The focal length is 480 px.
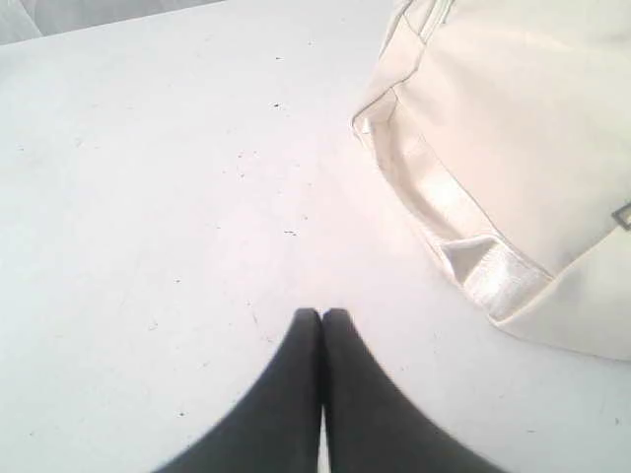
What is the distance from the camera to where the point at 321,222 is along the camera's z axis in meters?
0.29

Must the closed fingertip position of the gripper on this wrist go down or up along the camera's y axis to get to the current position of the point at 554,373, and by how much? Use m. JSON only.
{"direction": "down", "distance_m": 0.033}

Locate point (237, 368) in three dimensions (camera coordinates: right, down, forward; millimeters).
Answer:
(-36, 71, 225)

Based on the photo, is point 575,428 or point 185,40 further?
point 185,40

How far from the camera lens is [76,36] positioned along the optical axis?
2.059ft

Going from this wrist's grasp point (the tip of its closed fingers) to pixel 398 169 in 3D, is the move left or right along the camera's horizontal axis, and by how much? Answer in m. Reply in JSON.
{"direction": "right", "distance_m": 0.051}

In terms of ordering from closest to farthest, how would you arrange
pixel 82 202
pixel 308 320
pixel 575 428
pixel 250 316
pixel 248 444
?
1. pixel 248 444
2. pixel 308 320
3. pixel 575 428
4. pixel 250 316
5. pixel 82 202

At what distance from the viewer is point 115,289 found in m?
0.28

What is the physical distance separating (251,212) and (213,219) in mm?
25

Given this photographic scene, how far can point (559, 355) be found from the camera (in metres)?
0.20

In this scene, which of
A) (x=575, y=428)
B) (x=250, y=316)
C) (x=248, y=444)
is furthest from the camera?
(x=250, y=316)

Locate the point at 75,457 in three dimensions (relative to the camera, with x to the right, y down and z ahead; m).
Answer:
(-0.100, 0.102, 0.206)

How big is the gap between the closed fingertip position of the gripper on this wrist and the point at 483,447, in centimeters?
10.5

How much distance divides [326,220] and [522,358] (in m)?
0.13

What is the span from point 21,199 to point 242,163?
167mm

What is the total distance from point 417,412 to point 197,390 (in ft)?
0.55

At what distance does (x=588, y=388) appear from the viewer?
19.2cm

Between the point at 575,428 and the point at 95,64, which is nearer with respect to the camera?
the point at 575,428

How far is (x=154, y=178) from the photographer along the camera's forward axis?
354 millimetres

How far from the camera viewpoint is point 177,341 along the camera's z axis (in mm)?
242

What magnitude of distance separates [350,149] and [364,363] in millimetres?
265

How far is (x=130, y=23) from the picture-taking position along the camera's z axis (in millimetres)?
634

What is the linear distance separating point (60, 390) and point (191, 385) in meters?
0.07

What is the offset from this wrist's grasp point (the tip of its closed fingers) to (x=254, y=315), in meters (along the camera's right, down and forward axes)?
(-0.032, 0.020, 0.127)

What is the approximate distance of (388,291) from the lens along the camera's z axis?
0.801ft

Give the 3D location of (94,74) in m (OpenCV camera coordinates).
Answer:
(-0.234, -0.150, 0.522)
